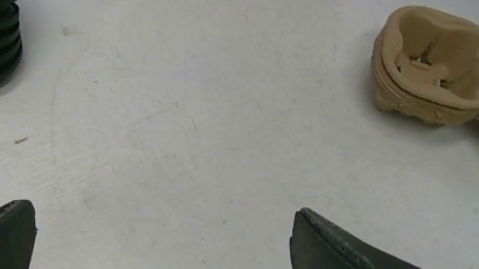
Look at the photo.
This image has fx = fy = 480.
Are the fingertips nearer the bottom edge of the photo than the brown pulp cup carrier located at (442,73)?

yes

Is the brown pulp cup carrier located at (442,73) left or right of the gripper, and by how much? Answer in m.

0.261 m to the right

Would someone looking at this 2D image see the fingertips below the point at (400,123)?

yes

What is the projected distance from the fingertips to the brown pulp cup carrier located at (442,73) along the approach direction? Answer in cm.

~28.4 cm

